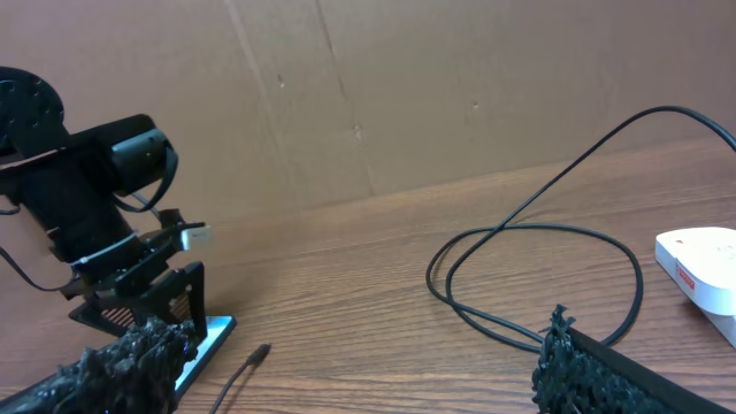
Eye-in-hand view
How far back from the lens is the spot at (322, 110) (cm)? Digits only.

61.5

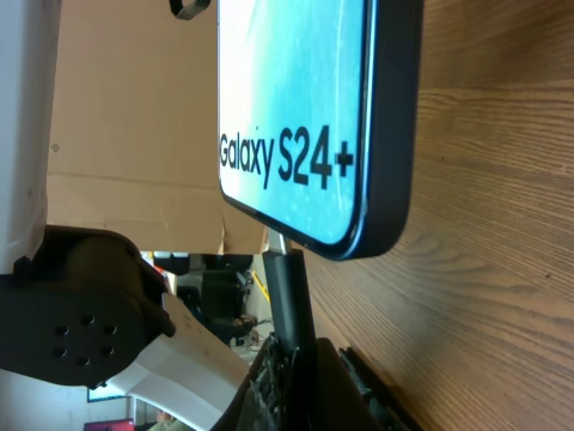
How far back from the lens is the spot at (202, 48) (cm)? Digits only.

77.5

